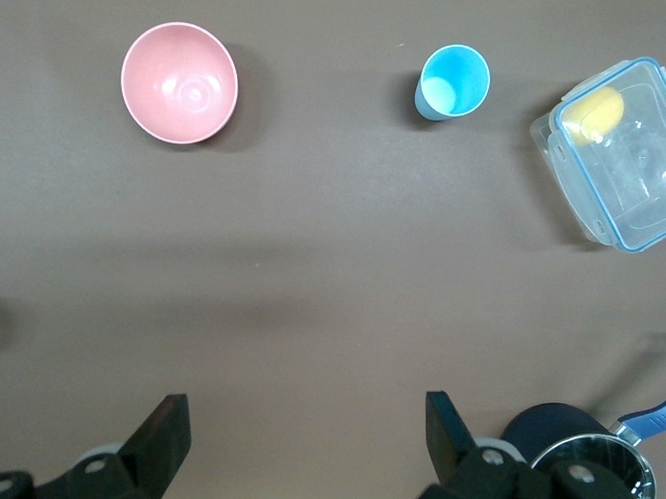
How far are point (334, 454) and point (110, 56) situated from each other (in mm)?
617

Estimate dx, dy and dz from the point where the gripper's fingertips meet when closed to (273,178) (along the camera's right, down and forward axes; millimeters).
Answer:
(-71, -155, 365)

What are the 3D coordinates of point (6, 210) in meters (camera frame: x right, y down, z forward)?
(-0.435, -0.054, 0.527)

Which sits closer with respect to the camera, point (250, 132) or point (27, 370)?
point (250, 132)

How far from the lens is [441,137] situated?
52.7 cm

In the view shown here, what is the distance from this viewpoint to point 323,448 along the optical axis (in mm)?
579

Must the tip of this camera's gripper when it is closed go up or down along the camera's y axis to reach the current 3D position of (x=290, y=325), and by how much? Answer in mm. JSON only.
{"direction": "down", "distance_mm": 43}

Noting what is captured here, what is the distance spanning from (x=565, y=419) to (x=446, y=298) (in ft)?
0.73

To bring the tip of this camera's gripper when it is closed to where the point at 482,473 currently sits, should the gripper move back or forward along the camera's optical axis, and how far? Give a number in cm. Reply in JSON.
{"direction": "back", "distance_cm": 6.7}

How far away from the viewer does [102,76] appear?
509 mm

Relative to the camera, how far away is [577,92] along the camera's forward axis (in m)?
0.46

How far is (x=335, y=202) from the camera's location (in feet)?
1.75

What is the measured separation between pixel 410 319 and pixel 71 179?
1.607 ft

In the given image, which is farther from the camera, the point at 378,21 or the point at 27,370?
the point at 27,370

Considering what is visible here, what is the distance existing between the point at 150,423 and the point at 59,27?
580 millimetres

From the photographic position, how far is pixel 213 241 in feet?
1.76

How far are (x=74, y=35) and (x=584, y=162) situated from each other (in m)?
0.65

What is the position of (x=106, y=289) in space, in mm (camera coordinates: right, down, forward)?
(-311, 52, 544)

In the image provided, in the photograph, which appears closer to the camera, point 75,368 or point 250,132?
point 250,132

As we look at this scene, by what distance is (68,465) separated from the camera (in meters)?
0.57

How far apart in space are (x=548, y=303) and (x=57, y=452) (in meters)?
0.73

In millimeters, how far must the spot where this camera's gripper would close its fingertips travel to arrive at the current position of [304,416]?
446

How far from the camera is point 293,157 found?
0.53 meters

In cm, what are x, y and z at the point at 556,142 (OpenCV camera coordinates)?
(26.1, -12.8, 47.2)

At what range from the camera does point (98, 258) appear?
53.8 cm
